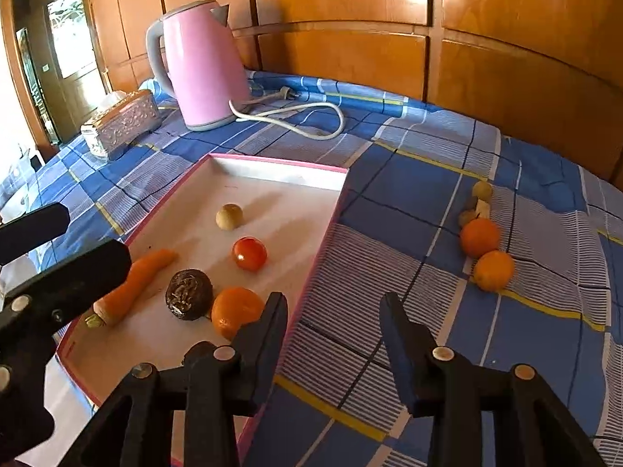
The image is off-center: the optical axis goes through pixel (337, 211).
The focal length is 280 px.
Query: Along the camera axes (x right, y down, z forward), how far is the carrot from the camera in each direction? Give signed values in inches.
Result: (-7.1, 2.2, 8.1)
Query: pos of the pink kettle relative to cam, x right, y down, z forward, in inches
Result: (-8.9, -10.5, 15.5)
